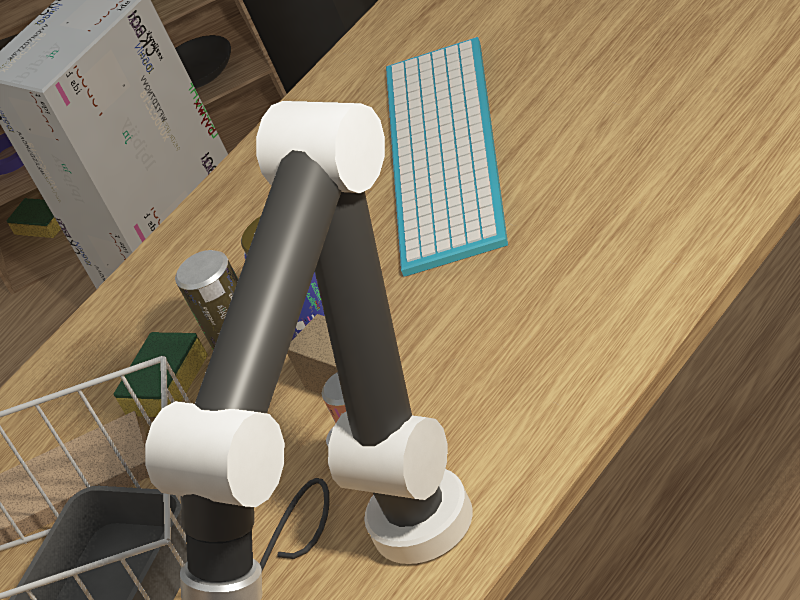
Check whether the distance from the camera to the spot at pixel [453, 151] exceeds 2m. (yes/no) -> Yes.
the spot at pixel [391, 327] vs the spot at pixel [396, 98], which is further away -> The spot at pixel [396, 98].
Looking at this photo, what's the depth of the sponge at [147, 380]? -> 2.50m.
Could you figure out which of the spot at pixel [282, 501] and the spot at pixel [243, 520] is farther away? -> The spot at pixel [282, 501].
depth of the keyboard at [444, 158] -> 2.66m.
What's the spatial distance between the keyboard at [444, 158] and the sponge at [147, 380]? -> 0.47m.
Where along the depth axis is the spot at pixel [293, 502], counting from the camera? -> 2.31m.
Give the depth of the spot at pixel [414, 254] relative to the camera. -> 2.54m.
